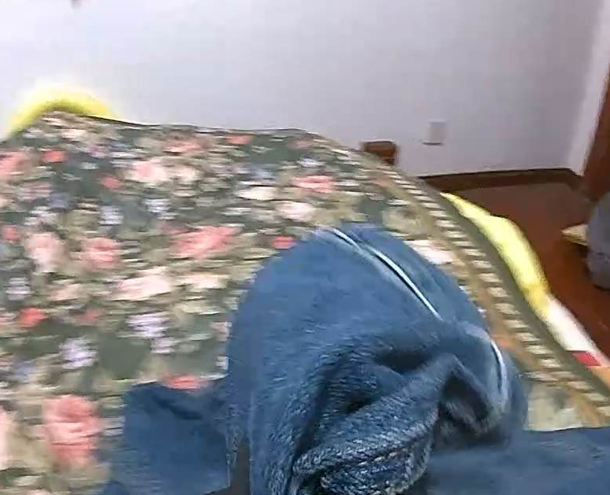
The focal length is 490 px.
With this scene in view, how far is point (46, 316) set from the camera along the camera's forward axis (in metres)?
0.41

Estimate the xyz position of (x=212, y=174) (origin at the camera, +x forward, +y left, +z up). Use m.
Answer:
(0.617, 0.119, 0.097)

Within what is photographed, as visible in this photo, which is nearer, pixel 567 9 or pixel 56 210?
pixel 56 210

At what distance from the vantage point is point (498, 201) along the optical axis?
6.253 feet

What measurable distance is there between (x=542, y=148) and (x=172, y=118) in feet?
5.36

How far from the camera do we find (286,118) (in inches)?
61.35

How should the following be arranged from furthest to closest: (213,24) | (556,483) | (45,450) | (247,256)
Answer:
(213,24) → (247,256) → (45,450) → (556,483)

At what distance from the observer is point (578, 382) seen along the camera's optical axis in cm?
33.4

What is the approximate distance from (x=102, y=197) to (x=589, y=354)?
61.4cm

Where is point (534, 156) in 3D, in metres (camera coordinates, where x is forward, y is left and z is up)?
(2.066, -1.062, 0.458)

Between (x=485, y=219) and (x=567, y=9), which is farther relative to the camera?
(x=567, y=9)

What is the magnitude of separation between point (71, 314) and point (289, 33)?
124.7 centimetres

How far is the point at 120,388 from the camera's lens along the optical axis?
31.9 cm

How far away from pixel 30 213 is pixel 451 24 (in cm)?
155.0

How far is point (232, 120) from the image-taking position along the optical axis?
58.73 inches

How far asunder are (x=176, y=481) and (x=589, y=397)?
30.4 cm

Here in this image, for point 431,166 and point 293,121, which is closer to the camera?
point 293,121

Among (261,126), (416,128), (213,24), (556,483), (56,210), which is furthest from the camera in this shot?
(416,128)

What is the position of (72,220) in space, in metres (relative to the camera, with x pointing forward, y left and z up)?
(0.538, 0.278, 0.041)

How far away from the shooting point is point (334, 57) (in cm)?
149.7

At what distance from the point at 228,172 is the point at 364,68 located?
1.11 m

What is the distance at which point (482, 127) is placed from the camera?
6.120 feet

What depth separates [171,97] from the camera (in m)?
1.38
